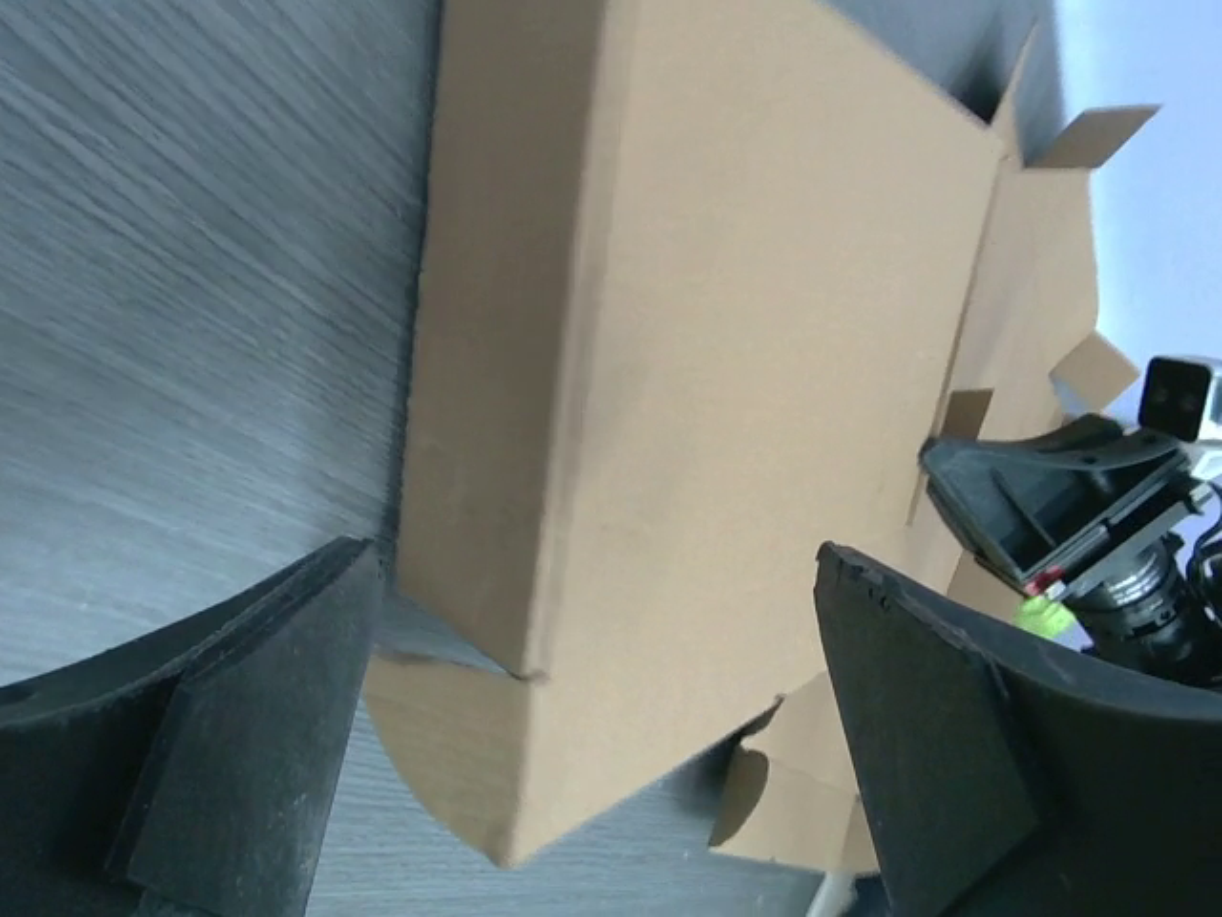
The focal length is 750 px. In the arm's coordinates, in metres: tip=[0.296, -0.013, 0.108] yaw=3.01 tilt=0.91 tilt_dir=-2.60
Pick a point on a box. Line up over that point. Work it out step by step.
Box: pixel (707, 211)
Where the gripper would land: (354, 440)
Offset right in the picture ≈ 0.068 m
Offset up in the picture ≈ 0.063 m
Picture right, in the arm's axes = (cos(yaw), sin(yaw)) = (cos(3.01), sin(3.01)) = (-0.991, 0.131)
Picture up, in the arm's axes = (-sin(yaw), cos(yaw)) = (-0.131, -0.991)
Move = offset right × picture right + offset up × picture up = 0.068 × (-0.991, 0.131) + 0.063 × (-0.131, -0.991) = (-0.076, -0.054) m
New position = tip + move = (0.296, -0.013) + (-0.076, -0.054) = (0.220, -0.067) m
Distance to move = √((-0.076)² + (-0.054)²) = 0.093 m
Lined up before the move (within 0.02 m)? 0.093 ≥ 0.02, so no
